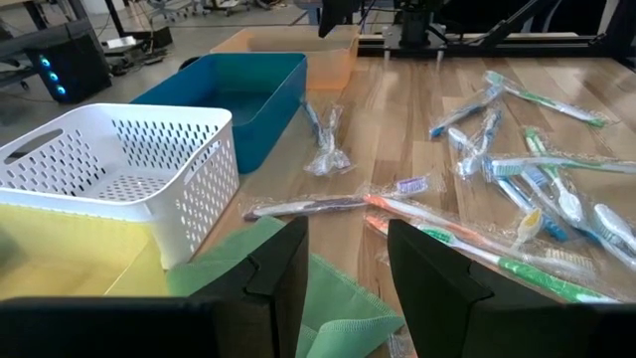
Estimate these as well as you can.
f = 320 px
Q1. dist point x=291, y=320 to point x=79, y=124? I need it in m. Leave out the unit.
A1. 0.388

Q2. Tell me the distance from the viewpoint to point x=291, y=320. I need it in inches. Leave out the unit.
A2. 3.1

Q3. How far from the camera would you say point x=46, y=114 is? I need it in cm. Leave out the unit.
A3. 268.6

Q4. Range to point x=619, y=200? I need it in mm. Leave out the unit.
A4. 303

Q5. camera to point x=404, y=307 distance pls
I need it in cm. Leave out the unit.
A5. 9.1

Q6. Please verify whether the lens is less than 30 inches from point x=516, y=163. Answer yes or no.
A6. yes

